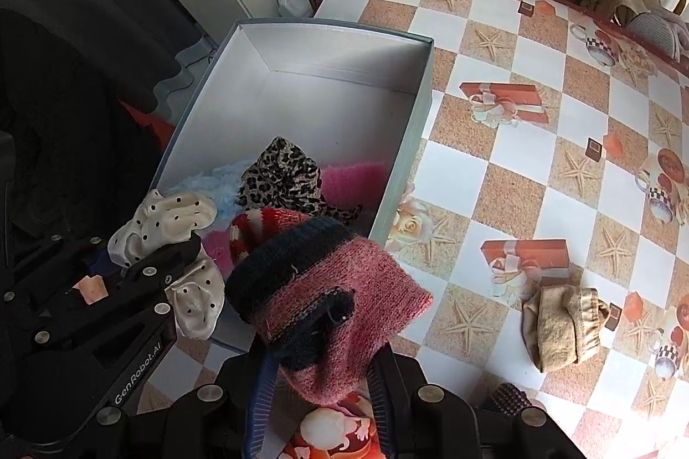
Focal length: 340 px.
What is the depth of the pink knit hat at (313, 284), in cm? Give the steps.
True span ≈ 4.2 cm
Edges: (262, 338), (359, 237)
Apparent span = √((359 - 262)² + (338 - 237)²) = 140 px
Depth = focal length · true span / apparent span = 340 · 4.2 / 140 = 10.2 cm
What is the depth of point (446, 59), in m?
0.328
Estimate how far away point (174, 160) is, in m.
0.293
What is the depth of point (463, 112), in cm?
31.4
